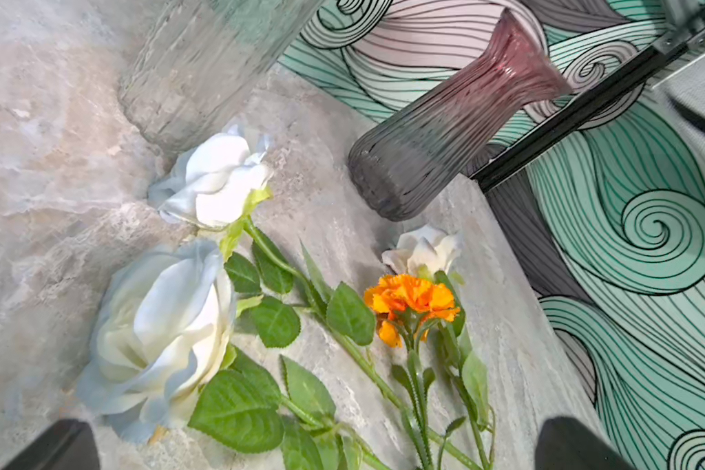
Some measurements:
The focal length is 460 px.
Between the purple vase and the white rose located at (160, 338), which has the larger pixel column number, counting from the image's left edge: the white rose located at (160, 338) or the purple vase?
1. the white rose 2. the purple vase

2. the purple vase

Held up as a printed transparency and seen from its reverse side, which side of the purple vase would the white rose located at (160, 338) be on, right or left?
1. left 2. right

2. right

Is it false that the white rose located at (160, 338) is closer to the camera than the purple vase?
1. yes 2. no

2. no

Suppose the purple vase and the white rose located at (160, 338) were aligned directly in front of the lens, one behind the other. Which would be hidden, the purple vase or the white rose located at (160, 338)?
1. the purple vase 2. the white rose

1. the purple vase

